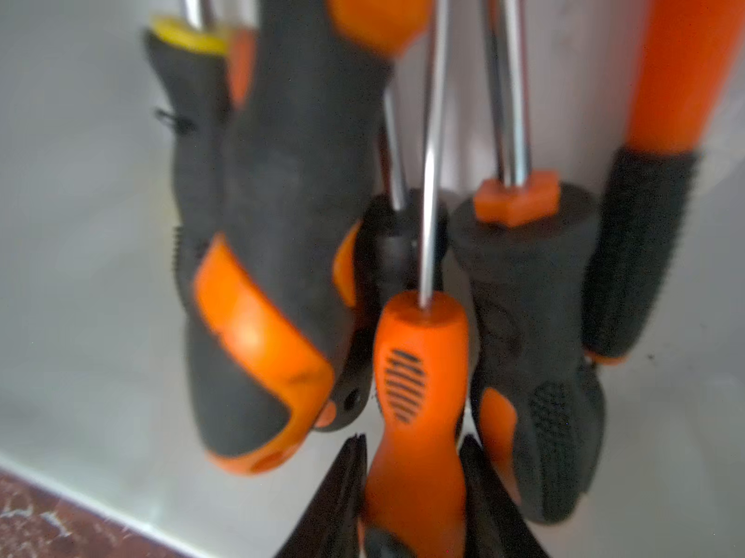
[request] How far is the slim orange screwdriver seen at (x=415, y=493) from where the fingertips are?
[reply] 0.027 m
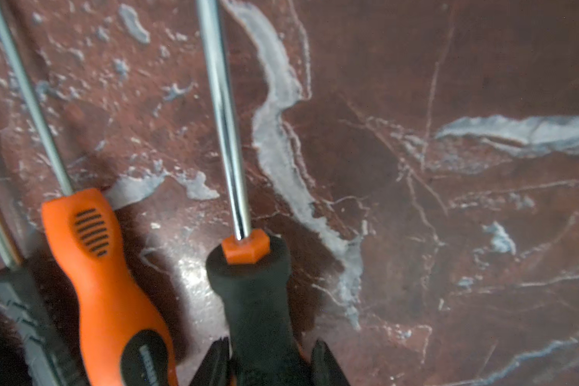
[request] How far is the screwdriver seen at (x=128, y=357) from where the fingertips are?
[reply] 0.047 m
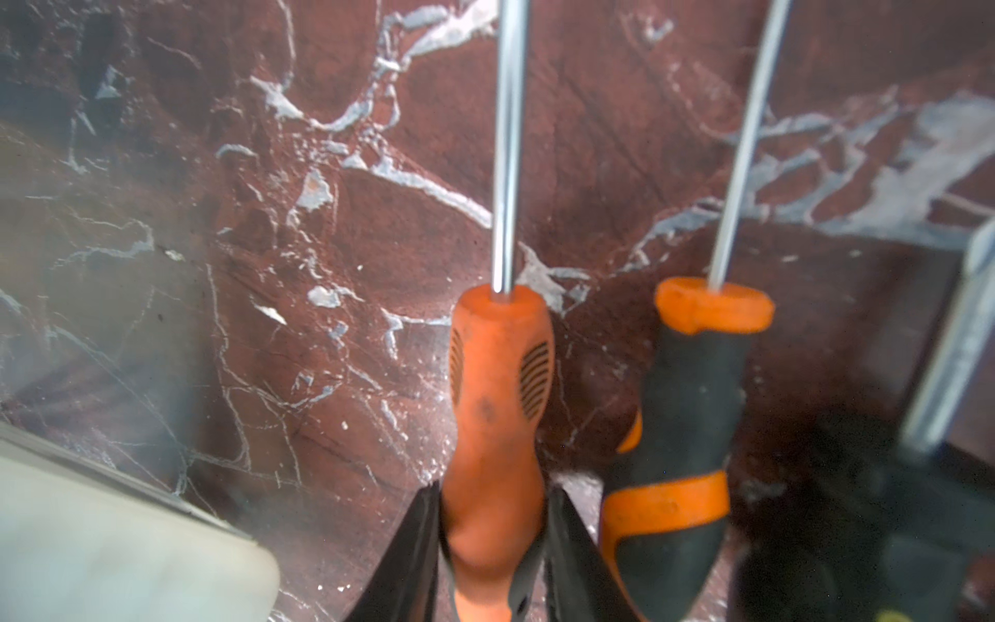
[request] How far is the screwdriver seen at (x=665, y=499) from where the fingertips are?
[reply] 0.044 m
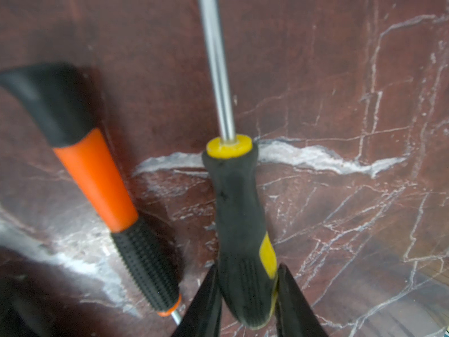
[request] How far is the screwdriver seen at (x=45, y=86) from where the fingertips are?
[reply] 0.099 m
